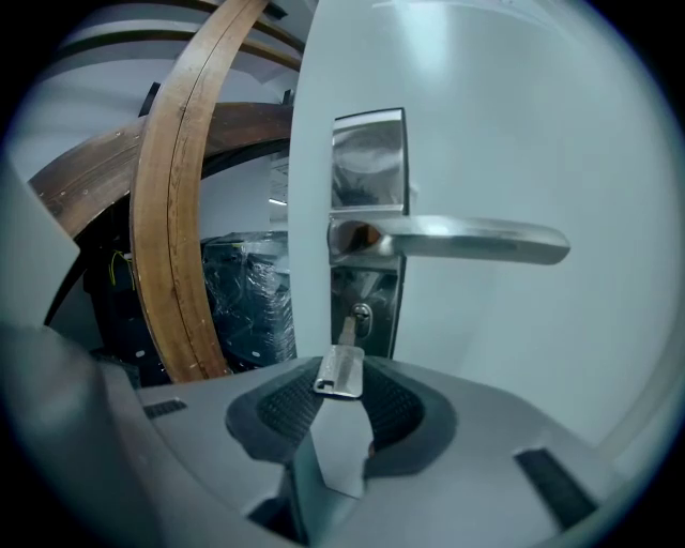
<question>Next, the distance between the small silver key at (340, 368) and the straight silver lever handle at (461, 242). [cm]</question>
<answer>9.8 cm</answer>
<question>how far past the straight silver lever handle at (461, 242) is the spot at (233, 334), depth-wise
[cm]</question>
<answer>73.1 cm</answer>
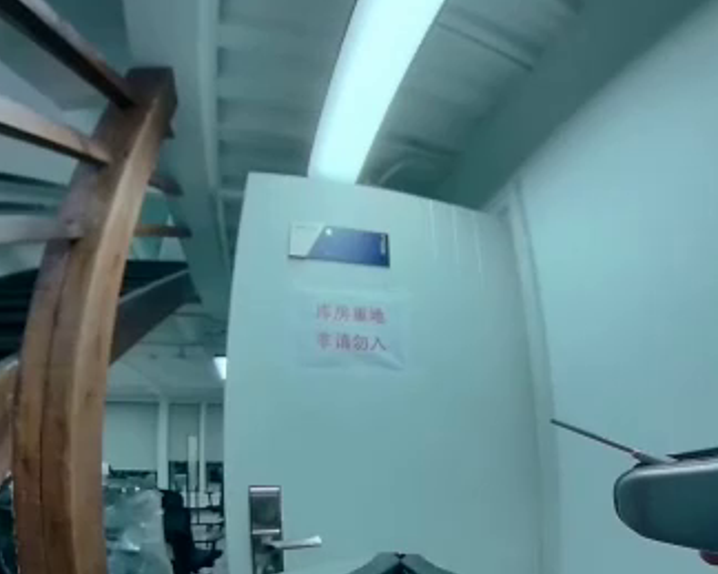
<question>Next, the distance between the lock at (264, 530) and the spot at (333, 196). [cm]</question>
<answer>90.9 cm</answer>
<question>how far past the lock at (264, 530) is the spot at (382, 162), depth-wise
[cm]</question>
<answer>107.3 cm</answer>
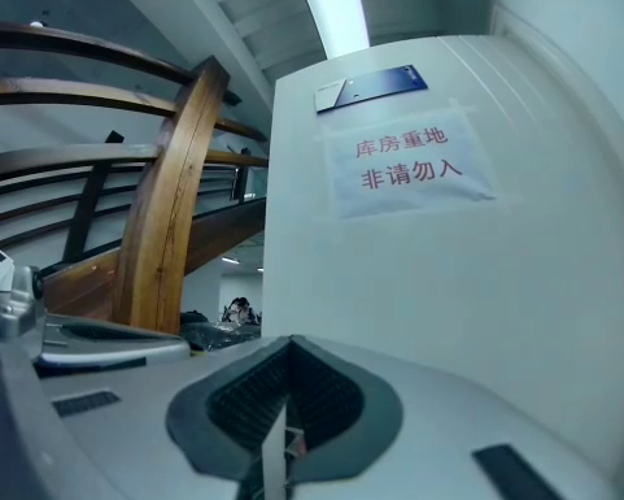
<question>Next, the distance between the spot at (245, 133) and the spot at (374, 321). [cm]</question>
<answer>113.6 cm</answer>
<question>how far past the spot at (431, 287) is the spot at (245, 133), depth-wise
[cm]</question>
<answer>69.7 cm</answer>
